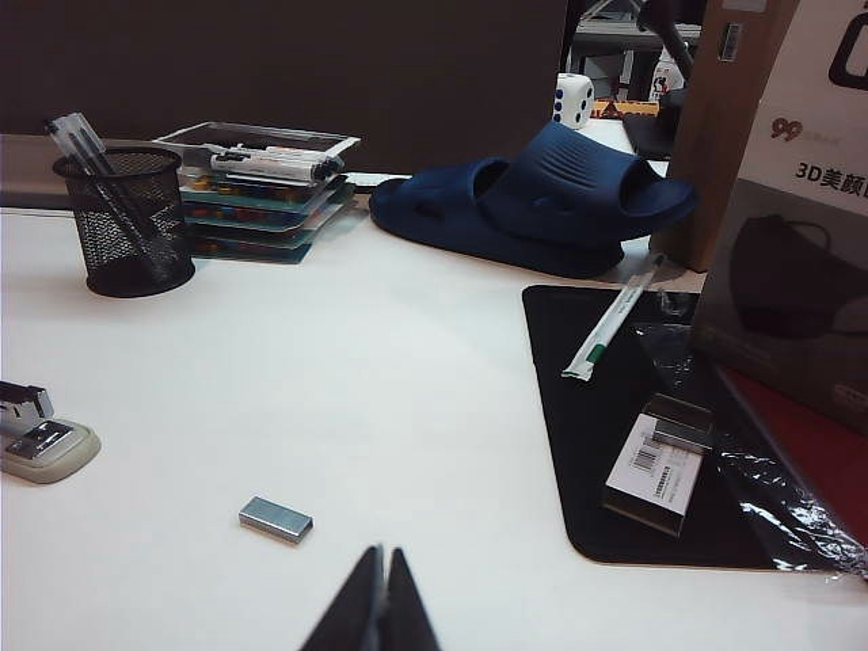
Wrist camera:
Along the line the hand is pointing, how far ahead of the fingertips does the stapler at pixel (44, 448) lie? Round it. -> 17 centimetres in the pointing direction.
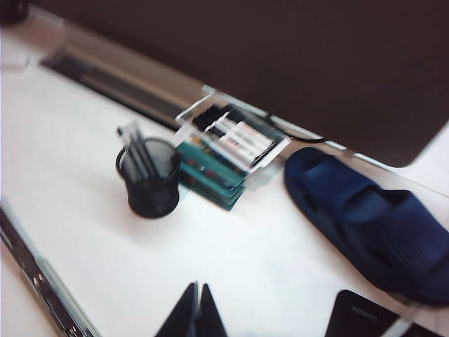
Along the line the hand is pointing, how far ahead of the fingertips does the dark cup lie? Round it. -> 32 centimetres in the pointing direction.
